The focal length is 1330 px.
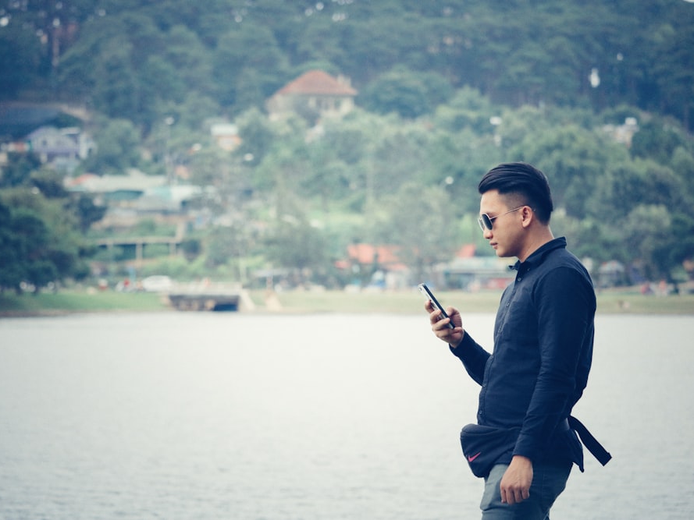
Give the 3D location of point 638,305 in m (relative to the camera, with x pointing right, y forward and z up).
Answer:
(16.43, 75.05, -2.60)

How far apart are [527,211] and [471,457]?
1079 mm

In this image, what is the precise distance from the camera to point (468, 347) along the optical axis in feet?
19.3

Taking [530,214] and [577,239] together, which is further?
[577,239]

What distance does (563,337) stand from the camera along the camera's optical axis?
528 cm

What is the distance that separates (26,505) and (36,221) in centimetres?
5755

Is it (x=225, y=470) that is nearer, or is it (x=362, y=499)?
(x=362, y=499)

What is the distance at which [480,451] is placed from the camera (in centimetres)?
564

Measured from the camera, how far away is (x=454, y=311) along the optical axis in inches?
225

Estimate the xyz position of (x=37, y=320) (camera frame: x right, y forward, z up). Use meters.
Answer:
(-18.01, 77.13, -3.55)

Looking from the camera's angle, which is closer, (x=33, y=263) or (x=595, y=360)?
(x=595, y=360)

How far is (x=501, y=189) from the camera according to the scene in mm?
5624

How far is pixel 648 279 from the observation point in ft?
255

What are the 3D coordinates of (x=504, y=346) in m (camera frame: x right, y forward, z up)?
(0.65, 5.51, -0.36)

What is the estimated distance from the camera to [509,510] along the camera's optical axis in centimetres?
551

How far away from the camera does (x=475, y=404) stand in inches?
1468

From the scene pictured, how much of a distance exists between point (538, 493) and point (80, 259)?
73.0m

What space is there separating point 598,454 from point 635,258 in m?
75.9

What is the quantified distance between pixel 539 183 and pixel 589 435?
110cm

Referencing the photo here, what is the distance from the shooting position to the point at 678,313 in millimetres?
76576

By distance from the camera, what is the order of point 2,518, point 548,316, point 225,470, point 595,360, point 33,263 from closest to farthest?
point 548,316 → point 2,518 → point 225,470 → point 595,360 → point 33,263

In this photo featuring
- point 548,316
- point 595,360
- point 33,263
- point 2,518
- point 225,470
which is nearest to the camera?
point 548,316

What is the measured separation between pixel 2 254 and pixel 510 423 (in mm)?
67373
